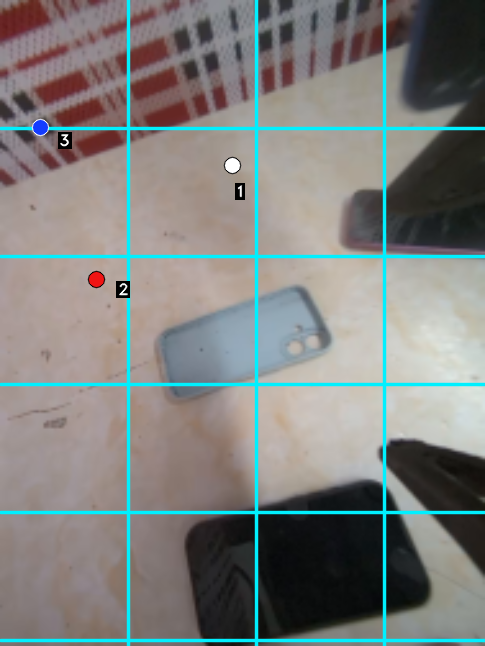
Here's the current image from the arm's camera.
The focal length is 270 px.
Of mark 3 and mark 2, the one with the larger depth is mark 3.
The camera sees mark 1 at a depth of 0.356 m.
